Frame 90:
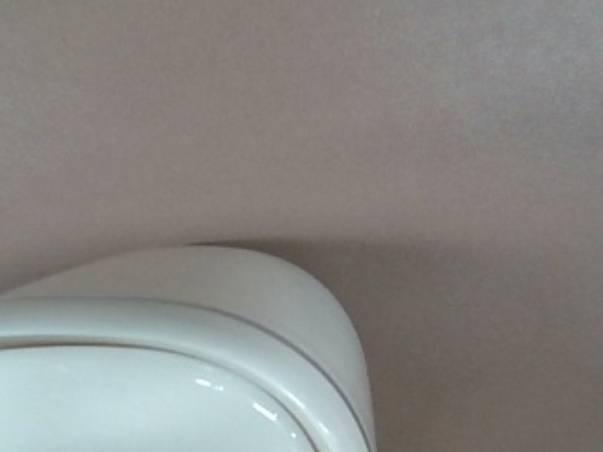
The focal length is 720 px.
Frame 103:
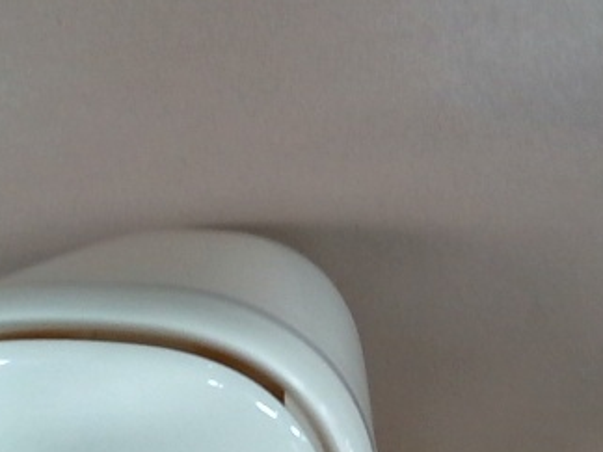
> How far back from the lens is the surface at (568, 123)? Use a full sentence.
Measured from the camera, the surface at (568, 123) is 26.5 centimetres away.
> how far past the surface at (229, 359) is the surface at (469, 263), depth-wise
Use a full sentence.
The additional distance from the camera to the surface at (469, 263), beyond the surface at (229, 359), is 12.8 centimetres.
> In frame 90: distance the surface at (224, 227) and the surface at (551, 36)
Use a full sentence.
Going straight from the surface at (224, 227) to the surface at (551, 36) covers 13.8 centimetres.
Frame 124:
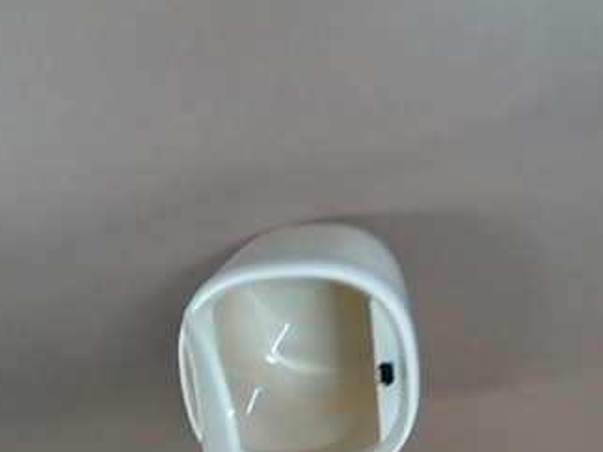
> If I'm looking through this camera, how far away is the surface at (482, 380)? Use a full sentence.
In this image, the depth of the surface at (482, 380) is roughly 51.5 centimetres.
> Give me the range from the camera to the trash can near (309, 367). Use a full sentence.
In this image, the depth of the trash can near (309, 367) is roughly 49.3 centimetres.
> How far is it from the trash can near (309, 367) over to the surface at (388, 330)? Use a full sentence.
The trash can near (309, 367) and the surface at (388, 330) are 12.9 centimetres apart.
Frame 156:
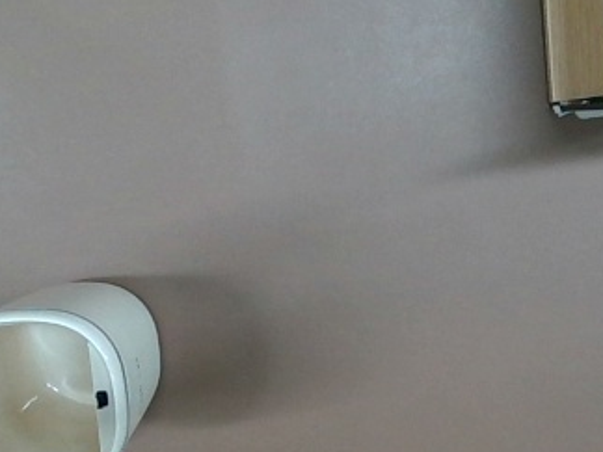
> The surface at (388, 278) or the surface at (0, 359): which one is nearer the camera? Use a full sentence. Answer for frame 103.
In the depth comparison of the surface at (388, 278) and the surface at (0, 359), the closer one is the surface at (0, 359).
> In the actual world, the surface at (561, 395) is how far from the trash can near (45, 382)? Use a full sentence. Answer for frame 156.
The 3D distance between the surface at (561, 395) and the trash can near (45, 382) comes to 44.7 centimetres.
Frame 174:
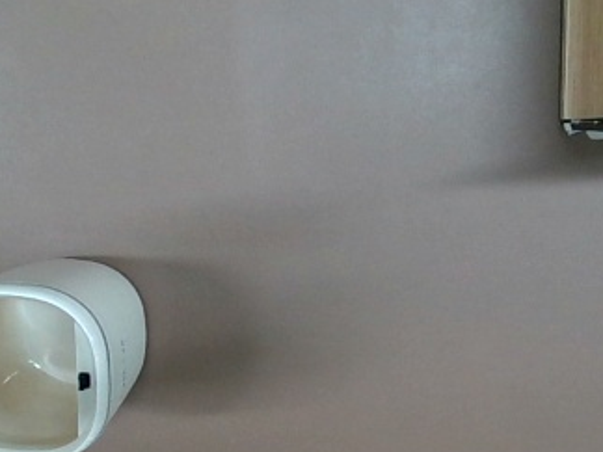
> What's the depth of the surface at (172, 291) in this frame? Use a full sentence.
The surface at (172, 291) appears at a camera distance of 61.8 centimetres.
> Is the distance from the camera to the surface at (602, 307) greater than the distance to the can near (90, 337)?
yes
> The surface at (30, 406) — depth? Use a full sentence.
In this image, the depth of the surface at (30, 406) is roughly 56.8 centimetres.
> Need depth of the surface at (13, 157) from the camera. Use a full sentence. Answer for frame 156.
The camera is separated from the surface at (13, 157) by 61.8 centimetres.
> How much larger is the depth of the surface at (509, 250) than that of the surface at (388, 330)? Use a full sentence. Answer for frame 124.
The extra depth of the surface at (509, 250) over the surface at (388, 330) is 11.4 centimetres.
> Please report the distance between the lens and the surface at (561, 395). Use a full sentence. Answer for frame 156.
The distance between the camera and the surface at (561, 395) comes out to 61.4 centimetres.
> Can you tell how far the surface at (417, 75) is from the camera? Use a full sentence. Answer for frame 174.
Seen from the camera, the surface at (417, 75) lies at a depth of 58.0 centimetres.
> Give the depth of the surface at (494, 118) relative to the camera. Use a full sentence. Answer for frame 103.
Seen from the camera, the surface at (494, 118) lies at a depth of 26.7 centimetres.
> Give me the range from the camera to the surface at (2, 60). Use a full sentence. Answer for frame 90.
The depth of the surface at (2, 60) is 27.8 centimetres.
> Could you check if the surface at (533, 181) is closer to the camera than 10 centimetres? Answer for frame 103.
no
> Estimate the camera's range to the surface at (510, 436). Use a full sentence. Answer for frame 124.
The camera is separated from the surface at (510, 436) by 52.2 centimetres.
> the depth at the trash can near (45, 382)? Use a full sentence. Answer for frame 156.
The scene depth at the trash can near (45, 382) is 60.6 centimetres.
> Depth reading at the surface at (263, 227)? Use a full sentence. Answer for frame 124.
The distance between the lens and the surface at (263, 227) is 51.0 centimetres.
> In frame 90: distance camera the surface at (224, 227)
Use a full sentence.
Measured from the camera, the surface at (224, 227) is 27.6 centimetres away.
